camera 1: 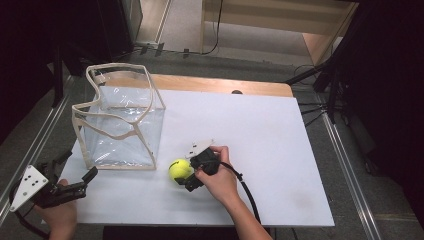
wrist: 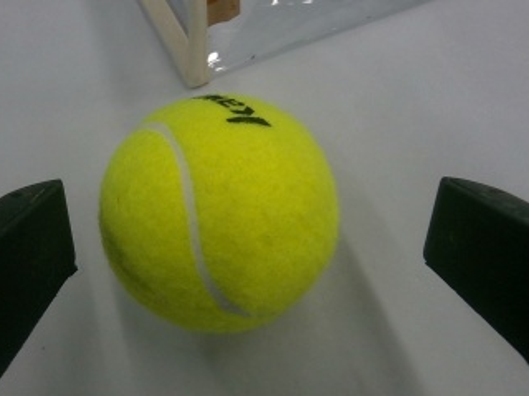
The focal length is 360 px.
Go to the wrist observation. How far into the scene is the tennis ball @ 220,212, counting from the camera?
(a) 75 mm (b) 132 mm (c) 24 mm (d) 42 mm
a
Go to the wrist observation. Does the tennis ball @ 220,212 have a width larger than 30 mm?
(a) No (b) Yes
b
